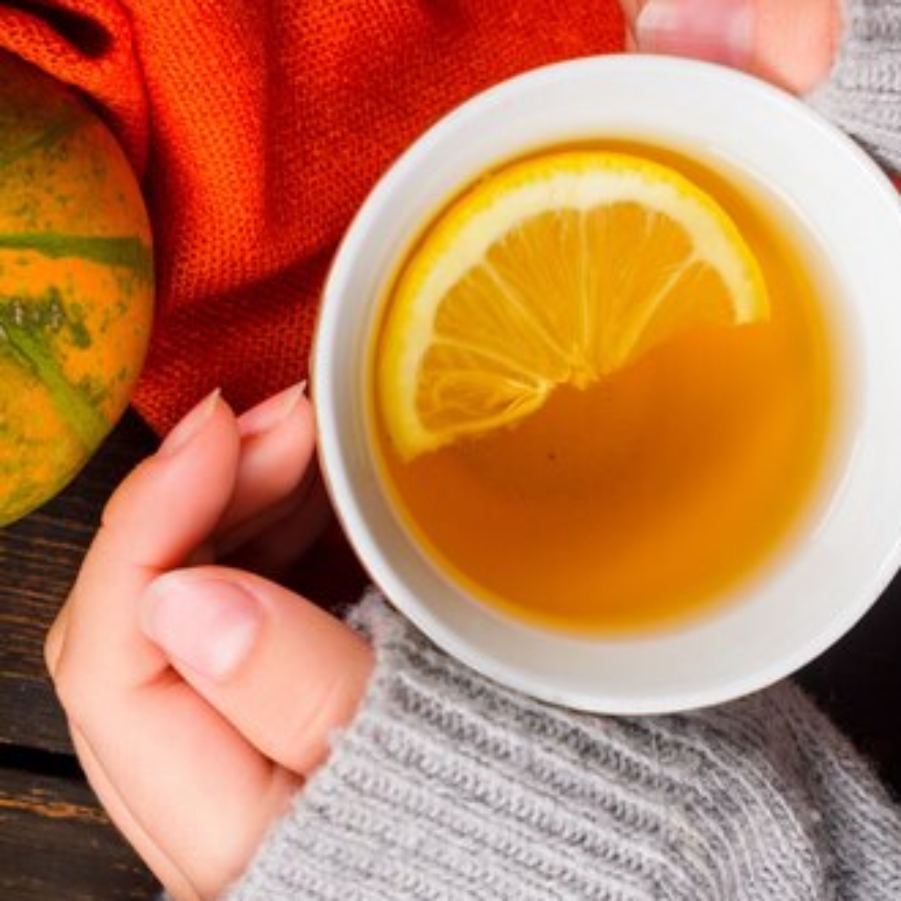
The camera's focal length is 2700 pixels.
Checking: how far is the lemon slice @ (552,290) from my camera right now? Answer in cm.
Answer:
Looks like 40.3cm.
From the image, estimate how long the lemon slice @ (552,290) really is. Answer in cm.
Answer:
Approximately 5.7cm.
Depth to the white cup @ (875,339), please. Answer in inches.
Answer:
Somewhere near 15.8in.
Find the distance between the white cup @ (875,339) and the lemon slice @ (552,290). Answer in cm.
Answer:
They're about 4.9cm apart.
